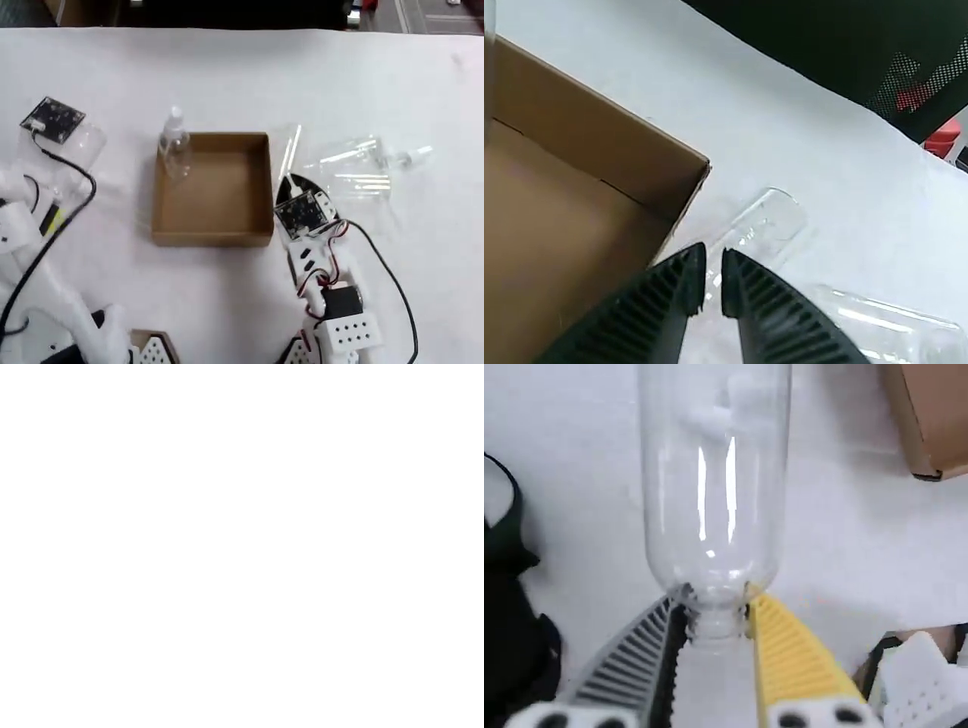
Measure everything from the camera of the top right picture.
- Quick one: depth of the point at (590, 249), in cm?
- 21.8 cm
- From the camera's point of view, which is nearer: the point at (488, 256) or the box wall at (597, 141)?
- the point at (488, 256)
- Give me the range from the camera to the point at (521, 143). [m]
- 0.244 m
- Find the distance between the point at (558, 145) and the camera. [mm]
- 241 mm
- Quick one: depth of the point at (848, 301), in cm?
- 26.1 cm
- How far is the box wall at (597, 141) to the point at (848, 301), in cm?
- 17.1 cm
